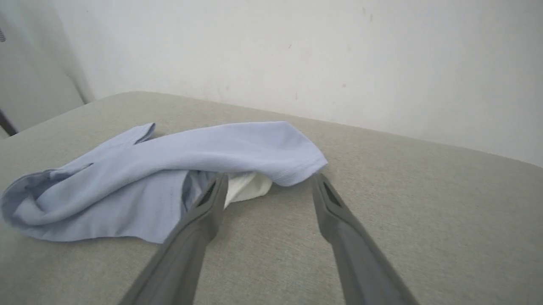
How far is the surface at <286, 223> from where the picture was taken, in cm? Around 22.2 cm.
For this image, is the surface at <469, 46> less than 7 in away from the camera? No.
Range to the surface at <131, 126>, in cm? Around 39.0 cm.
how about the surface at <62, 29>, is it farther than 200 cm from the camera No.
